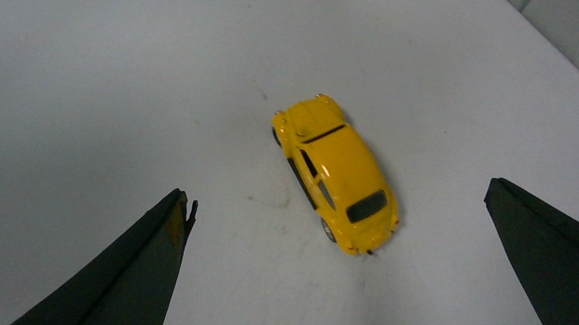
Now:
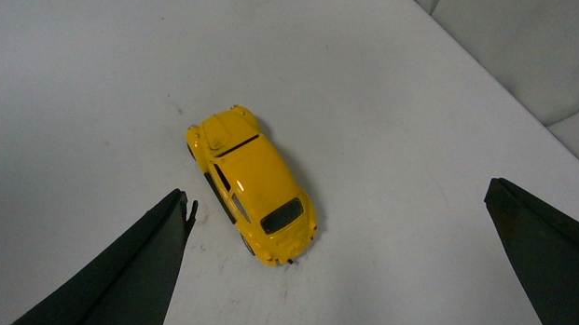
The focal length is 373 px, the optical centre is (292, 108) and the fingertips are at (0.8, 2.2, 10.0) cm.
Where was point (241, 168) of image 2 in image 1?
[328, 156]
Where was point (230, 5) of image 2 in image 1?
out of view
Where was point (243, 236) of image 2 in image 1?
[326, 222]
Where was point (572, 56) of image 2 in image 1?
out of view
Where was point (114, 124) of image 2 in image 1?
[203, 105]
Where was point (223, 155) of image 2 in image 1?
[310, 141]
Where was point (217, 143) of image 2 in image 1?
[304, 130]
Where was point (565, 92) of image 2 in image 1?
out of view
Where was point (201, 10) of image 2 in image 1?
[286, 0]
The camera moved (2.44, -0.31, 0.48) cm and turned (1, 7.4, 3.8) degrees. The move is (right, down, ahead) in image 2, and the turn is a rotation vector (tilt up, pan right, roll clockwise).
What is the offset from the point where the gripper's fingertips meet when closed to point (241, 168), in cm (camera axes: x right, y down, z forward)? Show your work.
In image 1: (328, 156)
Lens distortion: small
With the camera's turn undone = (328, 156) rotated by (-1, -7.4, -3.8) degrees = (283, 162)
Disparity in x = 283 − 241 = 42 px
Pixels from centre = 283 − 292 = -9 px
Depth = (focal length × move right − pixels from centre × move ahead) ÷ disparity = (373 × 2.44 − (-9) × 0.48) ÷ 42 = (910.12 − (-4.32)) ÷ 42 = 914.44 ÷ 42 = 21.8 cm
Right of the camera = (x − centre x) × depth ÷ focal length = (241 − 292) × 21.8 ÷ 373 = -3.0 cm
Down from the camera = (y − centre y) × depth ÷ focal length = (168 − 108) × 21.8 ÷ 373 = 3.5 cm
From the fingertips = (right, down, depth) − fingertips = (-3.0, 3.5, 21.8) − (0.8, 2.2, 10.0) = (-3.8, 1.3, 11.8) cm
If I closed now, would that point be between the fingertips? no
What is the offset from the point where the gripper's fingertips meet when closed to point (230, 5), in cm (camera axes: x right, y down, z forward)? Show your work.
In image 1: out of view, so can't triangulate
Estimated depth ≈ 33.5 cm
Right of the camera ≈ -5.6 cm
Down from the camera ≈ -9.4 cm
From the fingertips = (right, down, depth) − fingertips = (-5.6, -9.4, 33.5) − (0.8, 2.2, 10.0) = (-6.4, -11.6, 23.5) cm
If I closed now, would that point be between the fingertips? no
